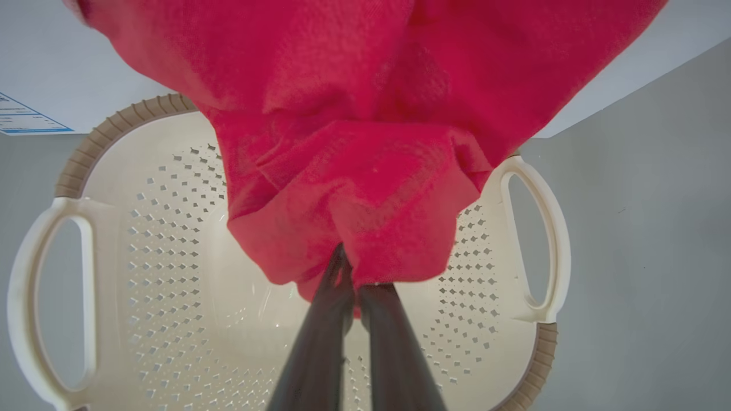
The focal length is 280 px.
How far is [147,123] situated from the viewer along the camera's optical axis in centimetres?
17.0

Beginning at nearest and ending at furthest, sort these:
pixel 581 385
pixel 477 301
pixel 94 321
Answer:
pixel 94 321
pixel 477 301
pixel 581 385

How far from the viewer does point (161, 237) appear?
23.0cm

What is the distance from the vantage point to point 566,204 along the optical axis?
35.9 centimetres

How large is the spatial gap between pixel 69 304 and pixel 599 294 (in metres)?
0.596

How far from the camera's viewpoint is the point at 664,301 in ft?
1.160

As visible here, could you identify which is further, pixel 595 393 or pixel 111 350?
pixel 595 393

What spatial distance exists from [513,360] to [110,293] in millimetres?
268

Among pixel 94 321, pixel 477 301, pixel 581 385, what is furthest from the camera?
pixel 581 385

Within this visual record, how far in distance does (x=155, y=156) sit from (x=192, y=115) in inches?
1.95

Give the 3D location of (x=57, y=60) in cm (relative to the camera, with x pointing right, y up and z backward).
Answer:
(-18.4, 8.4, -15.6)

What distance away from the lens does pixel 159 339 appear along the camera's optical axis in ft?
0.702

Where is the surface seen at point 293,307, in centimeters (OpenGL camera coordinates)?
(-7.2, -11.1, -28.5)

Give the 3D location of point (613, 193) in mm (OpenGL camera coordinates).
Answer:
(345, 8, -373)

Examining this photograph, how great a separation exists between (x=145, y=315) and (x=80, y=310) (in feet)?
0.425

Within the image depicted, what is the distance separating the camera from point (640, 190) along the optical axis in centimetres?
38.2

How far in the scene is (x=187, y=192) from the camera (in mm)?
242

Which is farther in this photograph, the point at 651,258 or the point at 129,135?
the point at 651,258

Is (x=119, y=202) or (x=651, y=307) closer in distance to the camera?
(x=119, y=202)

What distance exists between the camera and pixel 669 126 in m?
0.416

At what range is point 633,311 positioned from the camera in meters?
0.344

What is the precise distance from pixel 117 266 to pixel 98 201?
0.048m

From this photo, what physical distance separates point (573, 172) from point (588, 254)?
4.31 inches
